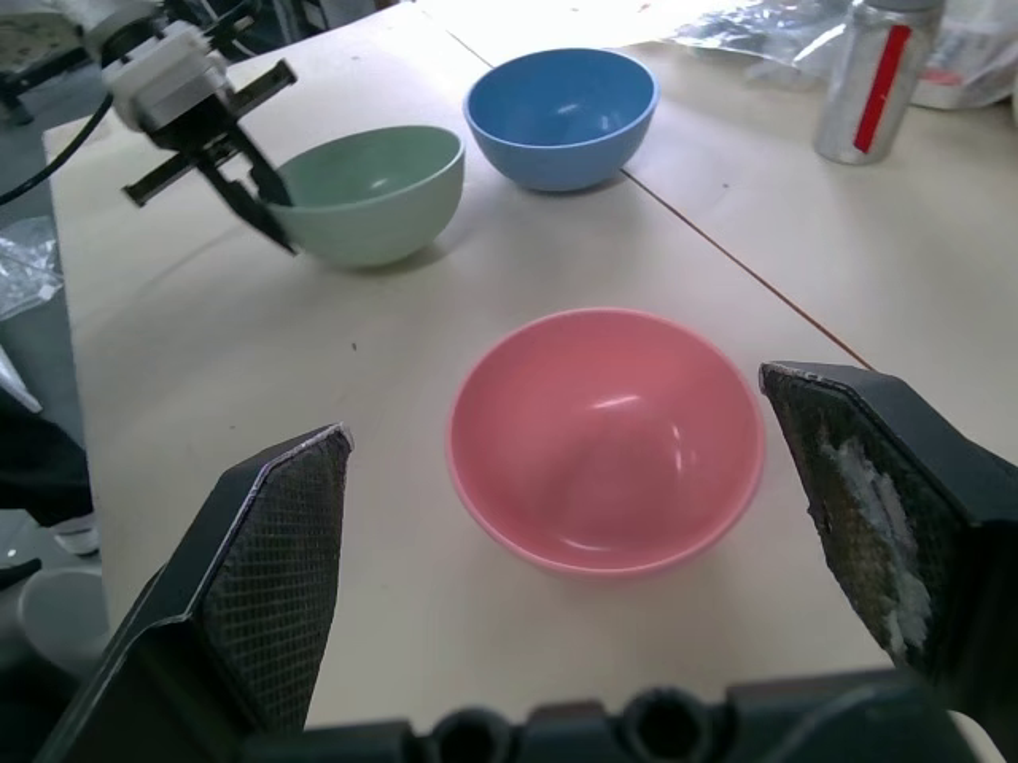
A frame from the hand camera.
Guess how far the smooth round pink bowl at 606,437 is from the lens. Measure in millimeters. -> 298 mm.
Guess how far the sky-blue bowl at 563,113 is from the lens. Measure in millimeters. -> 499 mm.
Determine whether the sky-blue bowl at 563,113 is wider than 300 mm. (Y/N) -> N.
